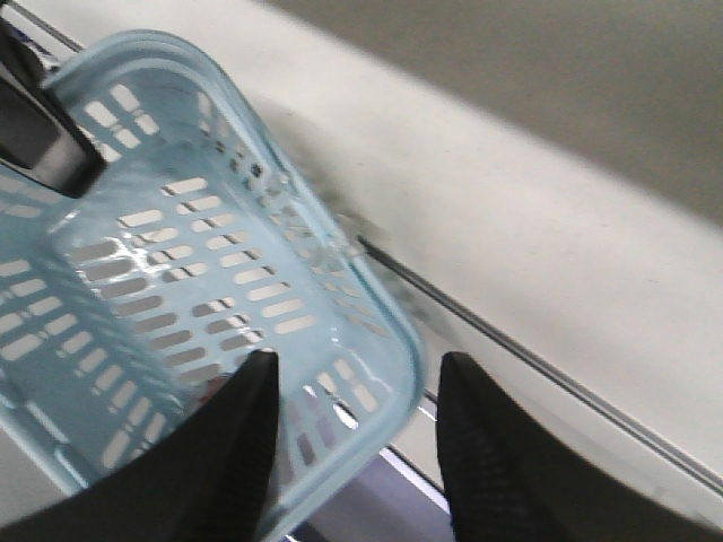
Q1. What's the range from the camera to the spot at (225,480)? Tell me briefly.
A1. The range from the camera to the spot at (225,480) is 3.0 in.

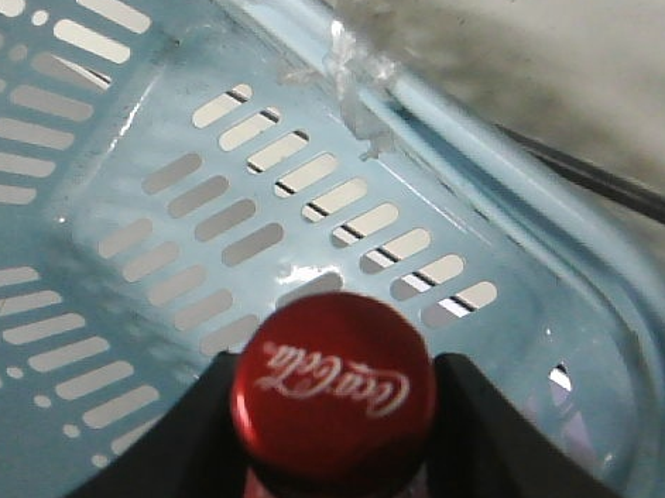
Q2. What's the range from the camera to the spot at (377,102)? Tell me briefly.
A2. The range from the camera to the spot at (377,102) is 5.6 in.

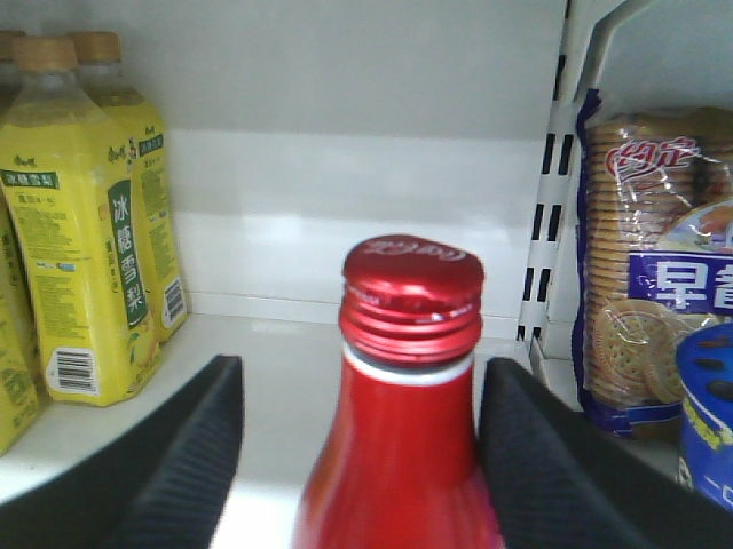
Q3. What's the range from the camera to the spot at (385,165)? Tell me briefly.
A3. The range from the camera to the spot at (385,165) is 15.7 in.

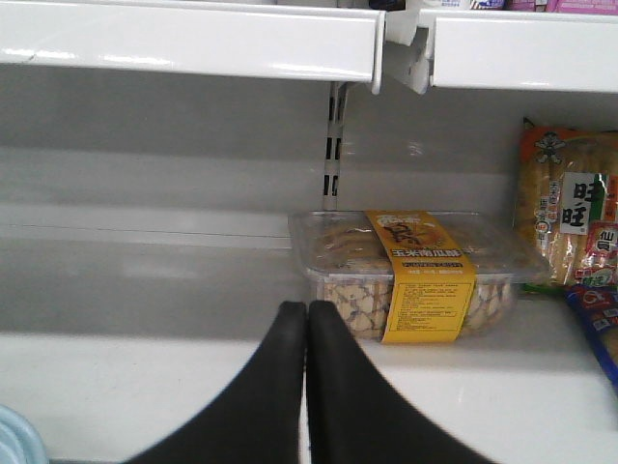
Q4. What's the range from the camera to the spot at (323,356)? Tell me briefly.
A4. The range from the camera to the spot at (323,356) is 3.5 in.

